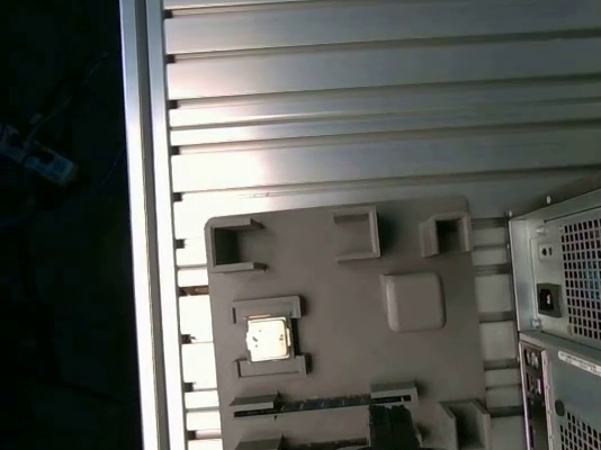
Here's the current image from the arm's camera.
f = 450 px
The estimated width of the cpu is 36 millimetres.
A straight line from the grey tray @ [339, 282] to the cpu @ [270, 339] would be 71 millimetres long.
The estimated depth of the grey tray from the camera is 368 millimetres.
